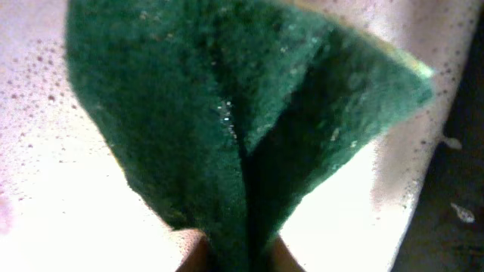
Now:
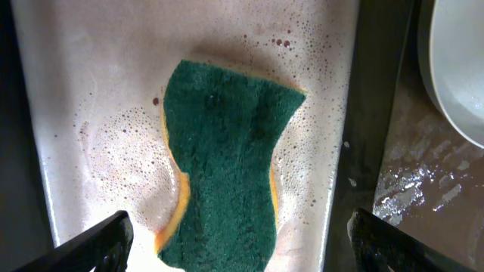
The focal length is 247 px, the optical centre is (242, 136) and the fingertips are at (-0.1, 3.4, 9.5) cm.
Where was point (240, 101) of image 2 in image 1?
[256, 74]
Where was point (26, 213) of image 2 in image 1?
out of view
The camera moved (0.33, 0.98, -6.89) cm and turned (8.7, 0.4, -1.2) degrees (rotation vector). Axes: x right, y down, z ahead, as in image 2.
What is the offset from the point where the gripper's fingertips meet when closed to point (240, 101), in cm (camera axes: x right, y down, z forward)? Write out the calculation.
In image 1: (256, 74)
Lens distortion: small
Corrected for the turn = (256, 74) rotated by (-8.7, -0.4, 1.2) degrees = (255, 113)
Parallax in x = 255 − 240 = 15 px
Pixels from centre = 255 − 242 = 13 px
Depth = (focal length × move right − pixels from centre × move ahead) ÷ parallax = (247 × 0.33 − 13 × (-6.89)) ÷ 15 = (81.51 − (-89.57)) ÷ 15 = 171.08 ÷ 15 = 11.4 cm
Right of the camera = (x − centre x) × depth ÷ focal length = (240 − 242) × 11.4 ÷ 247 = -0.1 cm
Down from the camera = (y − centre y) × depth ÷ focal length = (101 − 136) × 11.4 ÷ 247 = -1.6 cm
From the fingertips = (right, down, depth) − fingertips = (-0.1, -1.6, 11.4) − (-0.1, 3.4, 9.5) = (0.0, -5.0, 1.9) cm
Between the fingers? no
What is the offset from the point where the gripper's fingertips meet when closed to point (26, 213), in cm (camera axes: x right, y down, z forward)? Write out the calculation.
In image 1: out of view, so can't triangulate
Estimated depth ≈ 13.9 cm
Right of the camera ≈ -12.3 cm
Down from the camera ≈ 4.4 cm
From the fingertips = (right, down, depth) − fingertips = (-12.3, 4.4, 13.9) − (-0.1, 3.4, 9.5) = (-12.2, 1.0, 4.4) cm
Between the fingers? no
